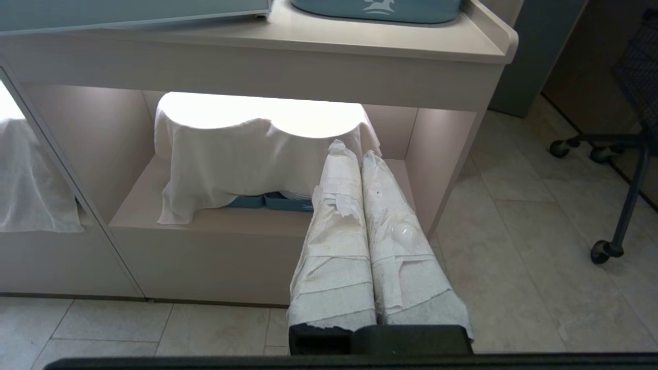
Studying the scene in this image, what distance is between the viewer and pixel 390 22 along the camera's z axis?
0.620 metres

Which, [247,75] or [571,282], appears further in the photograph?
[571,282]

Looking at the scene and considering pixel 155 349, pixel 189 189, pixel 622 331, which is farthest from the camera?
pixel 622 331

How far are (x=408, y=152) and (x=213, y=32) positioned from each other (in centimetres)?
73.0

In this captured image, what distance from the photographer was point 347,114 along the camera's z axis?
83.3 cm

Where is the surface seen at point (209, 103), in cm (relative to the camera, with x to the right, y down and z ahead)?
(-30.2, -20.6, 83.3)

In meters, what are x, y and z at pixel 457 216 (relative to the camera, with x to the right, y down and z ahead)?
(0.571, 0.138, 1.488)

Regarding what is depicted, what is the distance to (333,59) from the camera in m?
0.546

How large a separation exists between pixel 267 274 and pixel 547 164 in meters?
1.623

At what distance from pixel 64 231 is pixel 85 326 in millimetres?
412

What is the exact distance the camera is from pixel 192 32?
524mm

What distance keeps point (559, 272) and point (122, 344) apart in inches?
63.59

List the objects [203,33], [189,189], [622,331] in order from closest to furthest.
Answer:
[203,33] < [189,189] < [622,331]

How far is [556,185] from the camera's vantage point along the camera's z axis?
1.688 meters

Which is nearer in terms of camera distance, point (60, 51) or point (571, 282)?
point (60, 51)

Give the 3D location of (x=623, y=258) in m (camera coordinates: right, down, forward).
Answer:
(1.256, 0.311, 1.412)

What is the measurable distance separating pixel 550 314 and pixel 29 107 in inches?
63.55

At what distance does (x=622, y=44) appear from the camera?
176.1cm

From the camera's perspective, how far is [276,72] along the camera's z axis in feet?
1.849

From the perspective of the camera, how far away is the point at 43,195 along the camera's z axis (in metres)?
0.825

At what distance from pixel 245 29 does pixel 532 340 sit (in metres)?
1.292

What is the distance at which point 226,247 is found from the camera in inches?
35.85

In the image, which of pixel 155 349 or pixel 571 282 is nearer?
pixel 155 349
